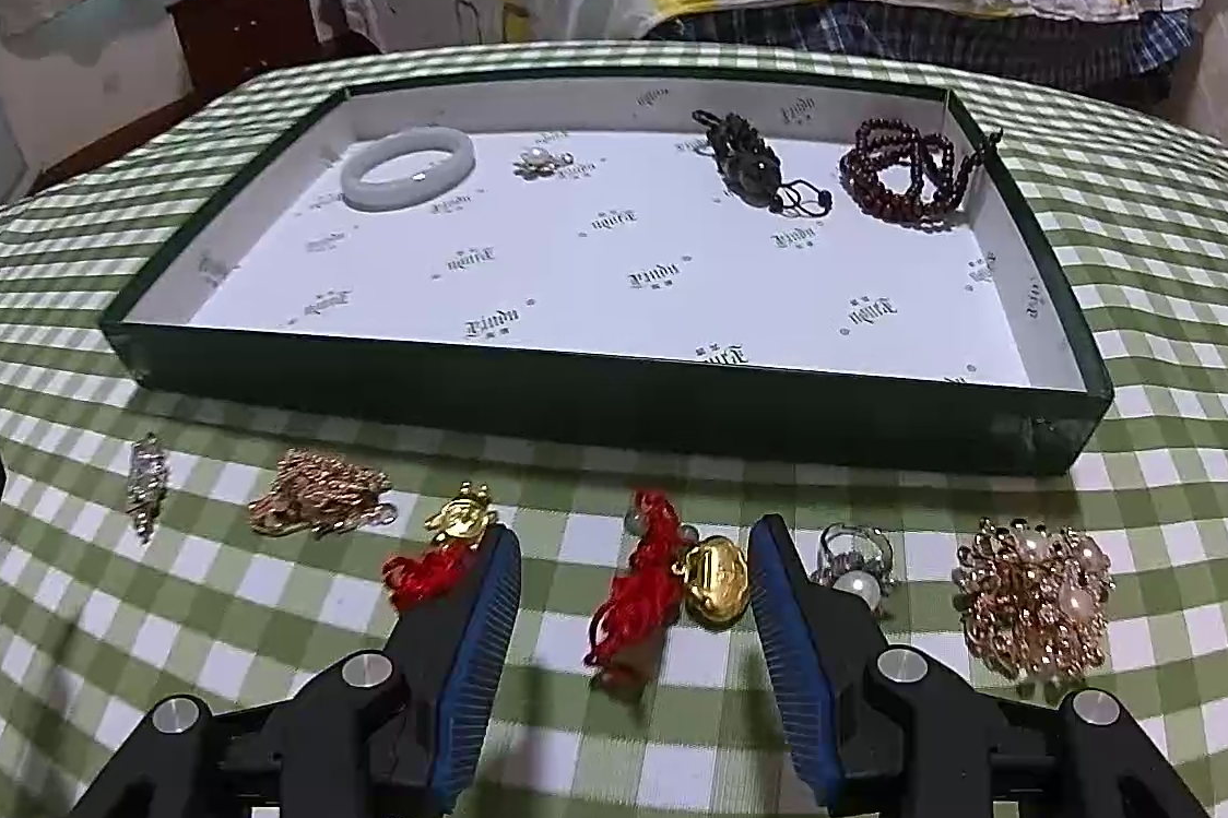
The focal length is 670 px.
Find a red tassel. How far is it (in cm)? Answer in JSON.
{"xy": [640, 601], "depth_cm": 13.7}
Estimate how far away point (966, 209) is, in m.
0.27
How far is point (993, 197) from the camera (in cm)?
23.6
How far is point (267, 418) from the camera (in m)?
0.20
